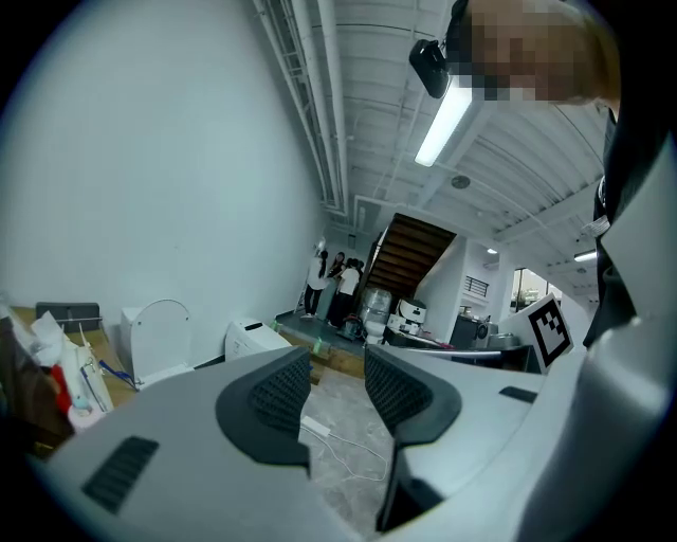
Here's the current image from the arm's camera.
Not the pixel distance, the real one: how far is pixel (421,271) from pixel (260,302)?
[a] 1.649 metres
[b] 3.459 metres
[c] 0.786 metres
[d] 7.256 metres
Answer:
[b]
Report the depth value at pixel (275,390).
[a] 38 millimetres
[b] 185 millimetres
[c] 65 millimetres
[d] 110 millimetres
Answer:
[c]
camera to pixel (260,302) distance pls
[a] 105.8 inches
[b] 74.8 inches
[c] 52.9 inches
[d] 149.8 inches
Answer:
[b]
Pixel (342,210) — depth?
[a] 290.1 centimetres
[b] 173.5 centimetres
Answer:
[a]
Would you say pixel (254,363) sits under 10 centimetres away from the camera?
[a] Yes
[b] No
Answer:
[a]
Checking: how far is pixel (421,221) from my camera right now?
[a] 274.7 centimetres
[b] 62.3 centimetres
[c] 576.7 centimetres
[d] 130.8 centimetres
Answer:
[a]
